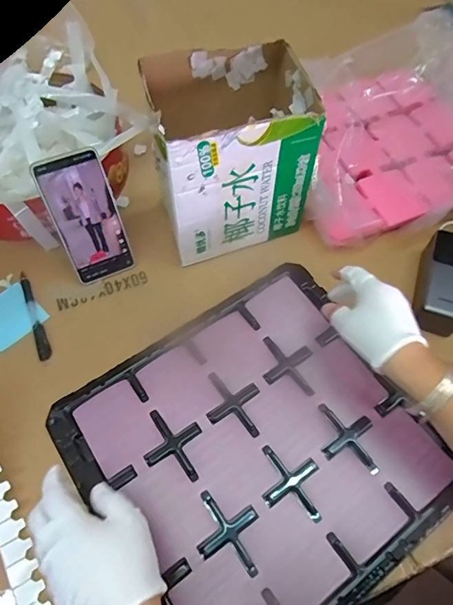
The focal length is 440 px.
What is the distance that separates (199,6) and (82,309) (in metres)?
0.808

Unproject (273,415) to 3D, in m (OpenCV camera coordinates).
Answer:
(0.054, 0.130, 0.500)

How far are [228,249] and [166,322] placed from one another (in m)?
0.133

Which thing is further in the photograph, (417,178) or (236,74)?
(417,178)

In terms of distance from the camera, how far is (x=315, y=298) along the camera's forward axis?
570mm

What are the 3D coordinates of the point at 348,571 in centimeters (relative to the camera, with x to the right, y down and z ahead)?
(11.7, 25.8, 41.8)

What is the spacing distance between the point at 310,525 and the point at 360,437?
109 millimetres

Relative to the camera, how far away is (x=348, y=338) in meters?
0.453

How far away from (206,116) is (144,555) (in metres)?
0.498

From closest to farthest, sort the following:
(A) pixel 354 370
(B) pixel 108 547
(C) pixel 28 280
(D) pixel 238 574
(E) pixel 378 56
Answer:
(B) pixel 108 547 → (D) pixel 238 574 → (A) pixel 354 370 → (C) pixel 28 280 → (E) pixel 378 56

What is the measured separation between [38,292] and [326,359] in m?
0.383

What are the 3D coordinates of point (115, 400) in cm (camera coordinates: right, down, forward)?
(-12.9, 11.3, 50.4)

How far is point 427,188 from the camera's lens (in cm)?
63.4

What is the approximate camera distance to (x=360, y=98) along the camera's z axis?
0.732 meters

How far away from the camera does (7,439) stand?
47.2 cm

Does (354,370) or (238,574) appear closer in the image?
(238,574)

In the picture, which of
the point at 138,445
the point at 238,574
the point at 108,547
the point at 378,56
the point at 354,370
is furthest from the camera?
the point at 378,56

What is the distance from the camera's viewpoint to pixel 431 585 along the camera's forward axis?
1.084ft

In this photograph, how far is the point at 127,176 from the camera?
2.201 feet

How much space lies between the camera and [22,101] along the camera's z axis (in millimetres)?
650

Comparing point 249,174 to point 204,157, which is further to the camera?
point 249,174

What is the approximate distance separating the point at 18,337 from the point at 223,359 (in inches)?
10.16

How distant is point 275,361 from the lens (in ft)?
1.757
